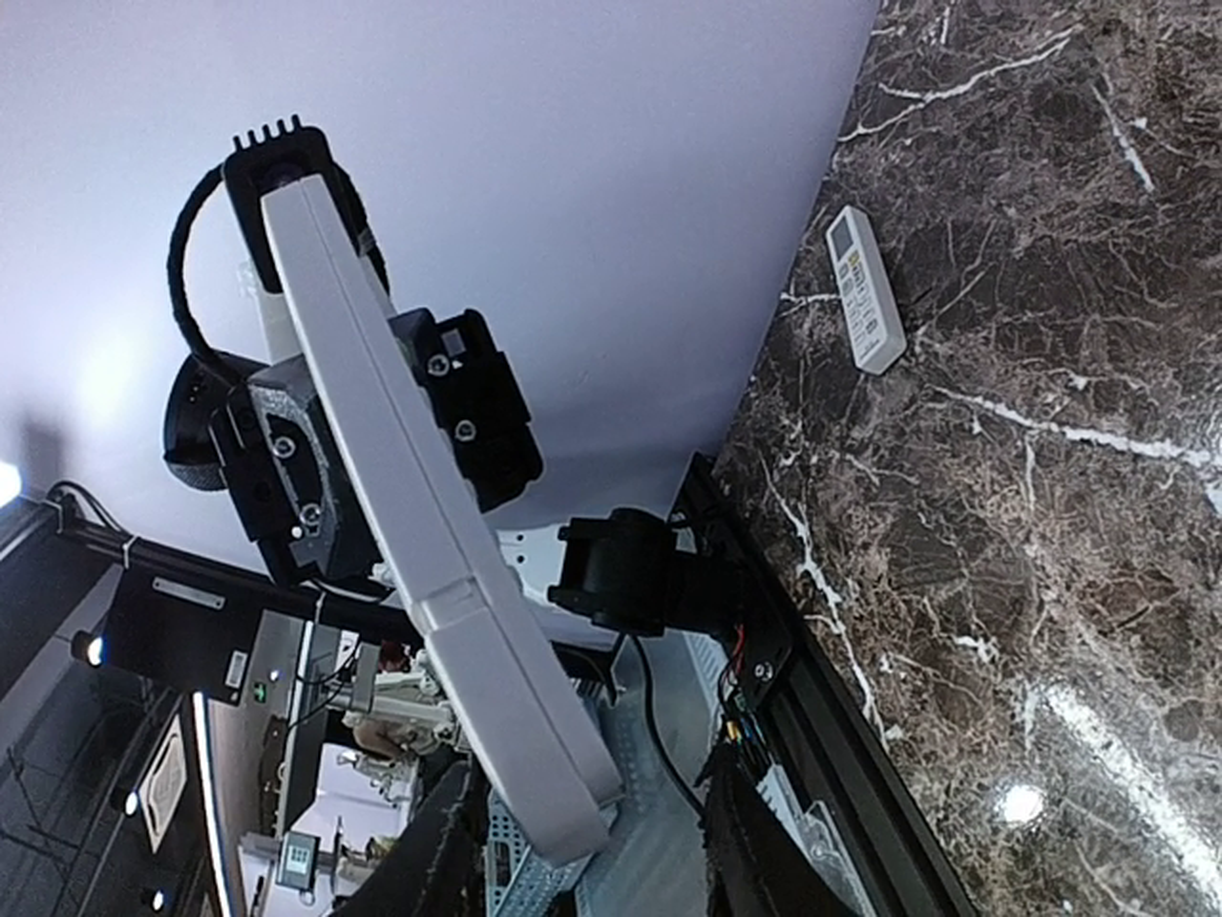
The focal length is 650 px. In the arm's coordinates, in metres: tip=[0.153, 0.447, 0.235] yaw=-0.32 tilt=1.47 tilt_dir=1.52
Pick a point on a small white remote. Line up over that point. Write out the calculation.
Small white remote: at (871, 316)
Where the gripper would land: (1193, 766)
Offset right in the image ≈ -0.029 m
Offset up in the image ≈ 0.327 m
Image right, in the arm's axes = (cos(yaw), sin(yaw)) = (cos(-0.32), sin(-0.32)) = (0.949, -0.315)
Image up, in the arm's axes = (-sin(yaw), cos(yaw)) = (0.315, 0.949)
Move = offset right × image right + offset up × image up = -0.029 × (0.949, -0.315) + 0.327 × (0.315, 0.949) = (0.075, 0.319) m
Goal = tip + move = (0.153, 0.447) + (0.075, 0.319) = (0.228, 0.766) m
Distance to move = √(0.075² + 0.319²) = 0.328 m
Lined up to begin with (within 0.02 m)? 0.328 ≥ 0.02, so no
